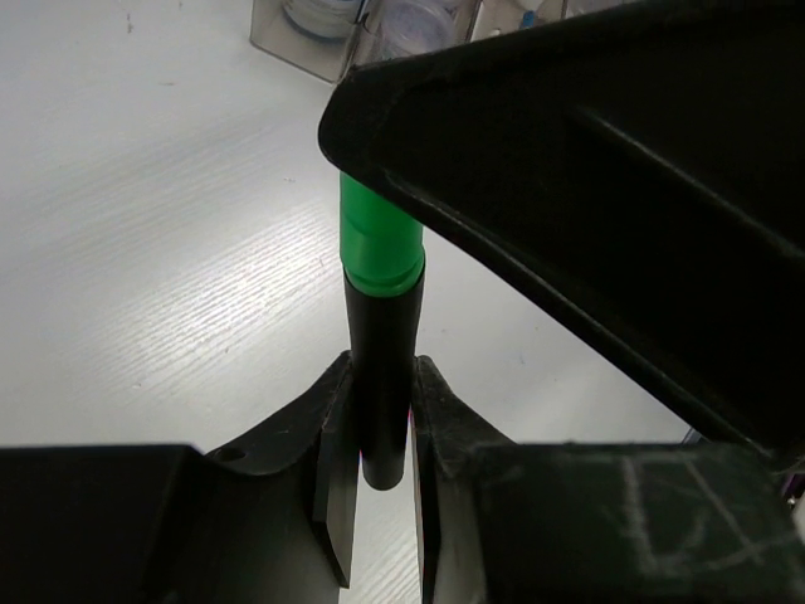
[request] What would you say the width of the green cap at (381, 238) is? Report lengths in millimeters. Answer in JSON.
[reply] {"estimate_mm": 14}
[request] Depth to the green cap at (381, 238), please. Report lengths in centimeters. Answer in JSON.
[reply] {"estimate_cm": 8.4}
